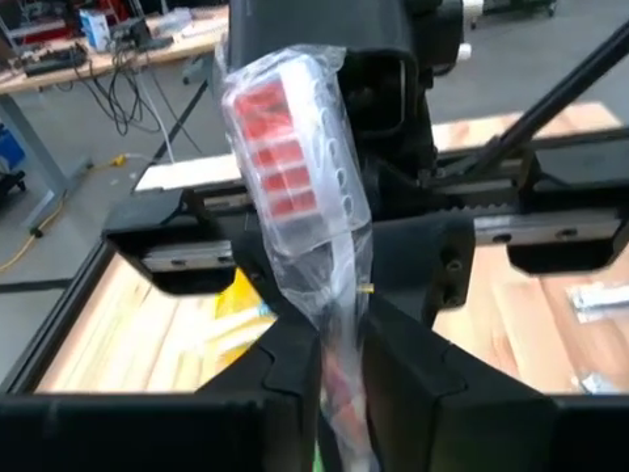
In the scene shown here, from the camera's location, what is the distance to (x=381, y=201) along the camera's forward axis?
0.480 feet

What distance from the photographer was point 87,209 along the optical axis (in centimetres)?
243.1

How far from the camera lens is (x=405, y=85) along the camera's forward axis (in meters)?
0.12

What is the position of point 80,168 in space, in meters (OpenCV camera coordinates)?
(-1.560, -0.449, 2.770)

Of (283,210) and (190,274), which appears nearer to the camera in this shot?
(283,210)

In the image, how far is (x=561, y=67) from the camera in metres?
2.61

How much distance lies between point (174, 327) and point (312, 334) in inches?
16.86

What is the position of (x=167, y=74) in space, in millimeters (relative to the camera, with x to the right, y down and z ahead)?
(-1254, -1373, 3563)

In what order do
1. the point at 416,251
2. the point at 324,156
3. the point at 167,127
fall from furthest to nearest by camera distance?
1. the point at 167,127
2. the point at 416,251
3. the point at 324,156

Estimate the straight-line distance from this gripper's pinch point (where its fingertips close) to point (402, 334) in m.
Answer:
0.03

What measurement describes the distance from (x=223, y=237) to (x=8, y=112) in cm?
271.9

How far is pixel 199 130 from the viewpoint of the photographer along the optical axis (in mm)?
2861

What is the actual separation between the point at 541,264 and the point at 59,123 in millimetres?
4168

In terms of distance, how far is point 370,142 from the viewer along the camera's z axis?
0.476ft

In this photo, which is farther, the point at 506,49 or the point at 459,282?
the point at 506,49

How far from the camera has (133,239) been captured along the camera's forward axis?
153mm

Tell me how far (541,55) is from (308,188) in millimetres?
3279

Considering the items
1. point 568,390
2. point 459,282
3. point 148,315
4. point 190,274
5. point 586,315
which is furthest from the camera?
point 148,315

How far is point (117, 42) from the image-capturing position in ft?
5.82

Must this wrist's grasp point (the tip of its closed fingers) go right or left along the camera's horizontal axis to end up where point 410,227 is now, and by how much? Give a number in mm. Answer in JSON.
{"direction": "right", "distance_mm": 21}

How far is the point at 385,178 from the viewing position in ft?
0.47

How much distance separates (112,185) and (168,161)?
0.37 metres

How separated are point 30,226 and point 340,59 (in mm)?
2725

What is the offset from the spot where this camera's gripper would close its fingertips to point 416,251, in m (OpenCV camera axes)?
(0.023, -0.016, 0.017)

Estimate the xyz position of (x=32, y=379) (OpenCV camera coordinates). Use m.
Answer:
(-0.303, 0.154, 0.441)

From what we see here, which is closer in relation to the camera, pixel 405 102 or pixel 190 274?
pixel 405 102

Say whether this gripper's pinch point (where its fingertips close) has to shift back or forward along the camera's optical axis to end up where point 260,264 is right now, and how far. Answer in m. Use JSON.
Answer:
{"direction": "forward", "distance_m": 0.029}
